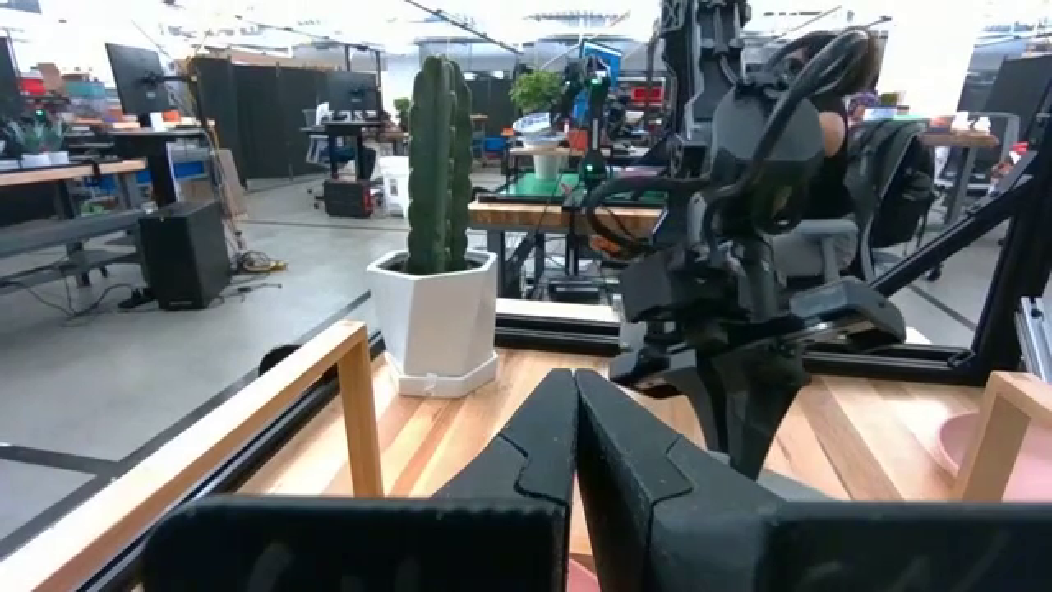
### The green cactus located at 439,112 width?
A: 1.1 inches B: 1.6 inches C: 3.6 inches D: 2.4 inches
D

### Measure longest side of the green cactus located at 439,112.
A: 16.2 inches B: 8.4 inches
B

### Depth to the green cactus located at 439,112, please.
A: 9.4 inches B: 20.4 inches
B

